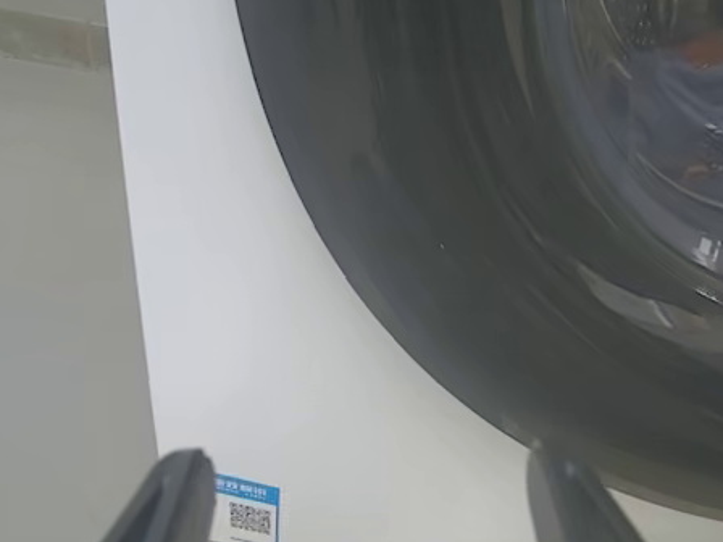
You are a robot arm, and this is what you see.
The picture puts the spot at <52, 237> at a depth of 81.4 centimeters.
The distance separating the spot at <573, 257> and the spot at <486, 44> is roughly 8.9 centimeters.
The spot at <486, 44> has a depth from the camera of 27.4 centimeters.
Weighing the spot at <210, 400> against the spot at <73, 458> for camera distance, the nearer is the spot at <210, 400>.
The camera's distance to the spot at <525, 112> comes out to 28.9 centimeters.
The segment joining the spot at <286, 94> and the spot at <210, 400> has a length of 20.6 centimeters.
